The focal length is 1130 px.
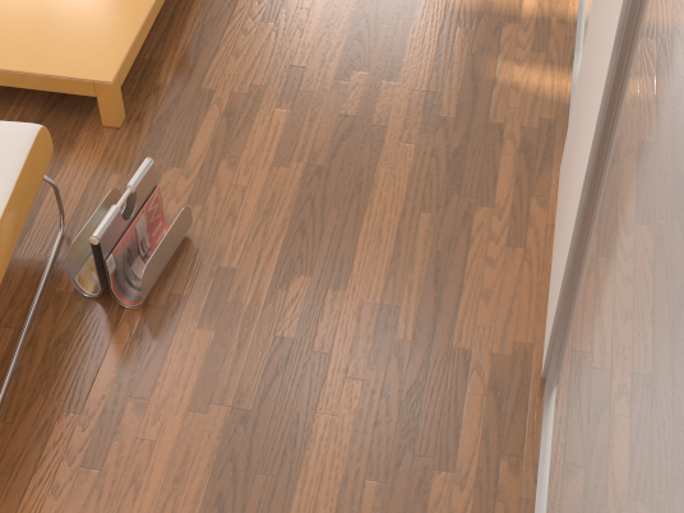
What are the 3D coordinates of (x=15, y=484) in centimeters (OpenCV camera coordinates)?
(-66, 46, 226)

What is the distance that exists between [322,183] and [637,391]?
181 centimetres

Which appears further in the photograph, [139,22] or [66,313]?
[139,22]

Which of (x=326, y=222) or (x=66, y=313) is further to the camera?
(x=326, y=222)

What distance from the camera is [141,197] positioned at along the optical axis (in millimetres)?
2604

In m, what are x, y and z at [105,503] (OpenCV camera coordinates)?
(-0.47, 0.49, 2.23)

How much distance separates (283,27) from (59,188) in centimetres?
89

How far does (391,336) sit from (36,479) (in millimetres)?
824

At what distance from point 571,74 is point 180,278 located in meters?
1.29

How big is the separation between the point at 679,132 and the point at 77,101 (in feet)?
7.47

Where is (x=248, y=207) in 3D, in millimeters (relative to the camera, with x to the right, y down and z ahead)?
(-234, -121, 2832)

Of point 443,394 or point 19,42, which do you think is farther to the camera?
point 19,42

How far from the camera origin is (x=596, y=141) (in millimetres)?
1981

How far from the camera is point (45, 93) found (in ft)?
10.3

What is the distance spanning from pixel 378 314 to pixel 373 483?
1.49 ft

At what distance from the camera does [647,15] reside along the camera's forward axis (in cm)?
158

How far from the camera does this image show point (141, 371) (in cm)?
246

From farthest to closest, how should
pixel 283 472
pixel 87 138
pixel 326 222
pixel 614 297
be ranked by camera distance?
pixel 87 138 > pixel 326 222 > pixel 283 472 > pixel 614 297

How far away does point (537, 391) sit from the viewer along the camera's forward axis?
2.43 meters

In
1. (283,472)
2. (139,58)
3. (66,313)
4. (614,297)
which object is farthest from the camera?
(139,58)

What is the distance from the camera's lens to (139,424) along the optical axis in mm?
2366

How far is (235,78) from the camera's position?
320 cm

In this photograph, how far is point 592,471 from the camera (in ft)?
4.69
